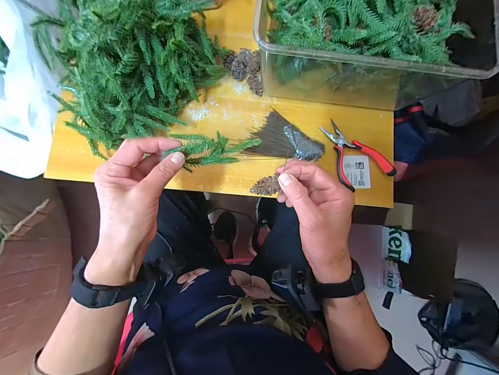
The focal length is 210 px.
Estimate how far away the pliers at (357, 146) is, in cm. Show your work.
Edges: (320, 127), (389, 176)
Real span parallel to the image plane ≈ 14.9 cm
Span in pixels = √((389 − 320)² + (176 − 127)²) = 85 px
Distance from the camera = focal length × real span ÷ span in pixels = 210 × 14.9 ÷ 85 = 36.8 cm
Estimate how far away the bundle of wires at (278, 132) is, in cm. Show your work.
Edges: (266, 116), (322, 156)
Real span parallel to the image plane ≈ 12.0 cm
Span in pixels = √((322 − 266)² + (156 − 116)²) = 69 px
Distance from the camera = focal length × real span ÷ span in pixels = 210 × 12.0 ÷ 69 = 36.5 cm
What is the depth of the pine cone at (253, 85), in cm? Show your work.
Edges: (250, 74), (259, 96)
Real span parallel to the image plane ≈ 4.2 cm
Span in pixels = √((259 − 250)² + (96 − 74)²) = 24 px
Distance from the camera = focal length × real span ÷ span in pixels = 210 × 4.2 ÷ 24 = 36.8 cm
